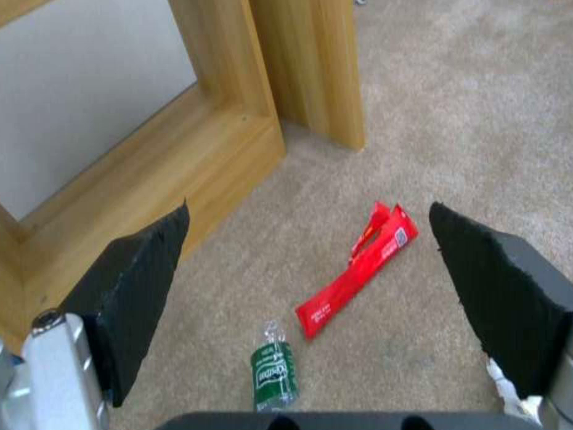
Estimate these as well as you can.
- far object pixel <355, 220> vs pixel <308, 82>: Pixel <308, 82>
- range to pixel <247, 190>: 27 in
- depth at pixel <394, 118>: 27 in
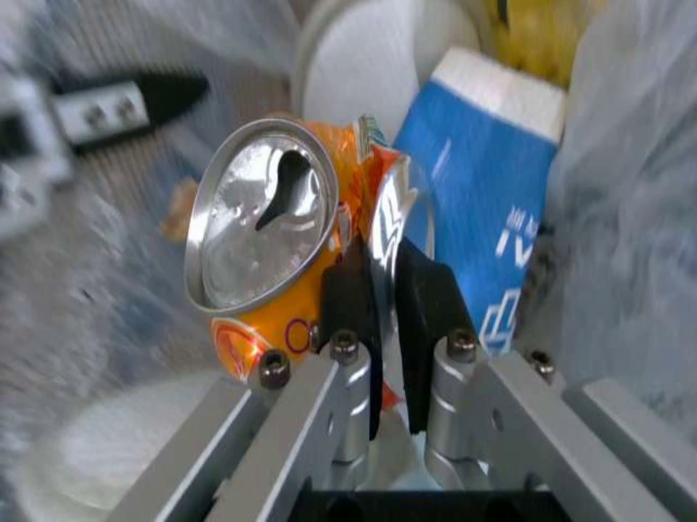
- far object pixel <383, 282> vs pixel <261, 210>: Pixel <261, 210>
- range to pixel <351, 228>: 5 in
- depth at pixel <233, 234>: 6 in
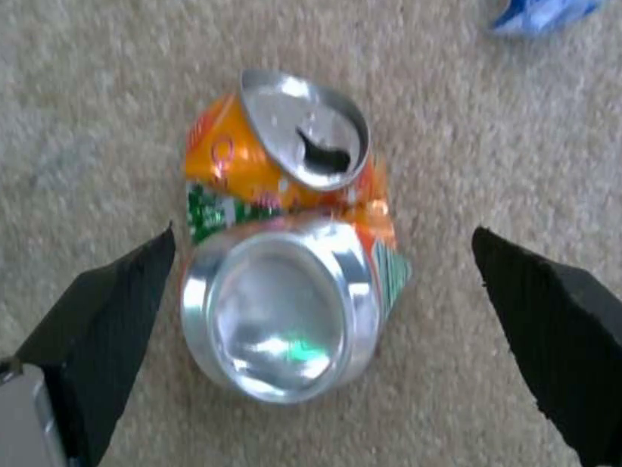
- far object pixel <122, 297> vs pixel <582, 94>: Pixel <582, 94>
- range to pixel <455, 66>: 7 in
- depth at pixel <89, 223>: 5 in
